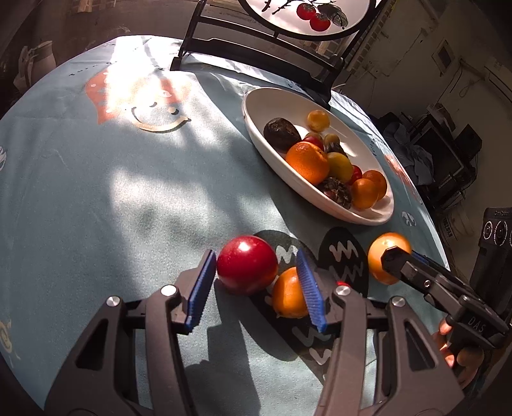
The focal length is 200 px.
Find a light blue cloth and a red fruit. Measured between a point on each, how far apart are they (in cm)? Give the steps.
Light blue cloth: at (109, 205), depth ≈ 11.3 cm
Red fruit: at (246, 262), depth ≈ 10.7 cm
Gap across the image ≈ 10.5 cm
Depth gap = 11.3 − 10.7 = 0.6 cm
Total distance = √(gap across the image² + depth gap²) = √(10.5² + 0.6²) = 10.5 cm
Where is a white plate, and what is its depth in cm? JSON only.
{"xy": [264, 104], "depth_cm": 25.7}
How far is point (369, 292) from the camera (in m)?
0.17
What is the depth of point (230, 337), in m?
0.10
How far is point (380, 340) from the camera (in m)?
0.06
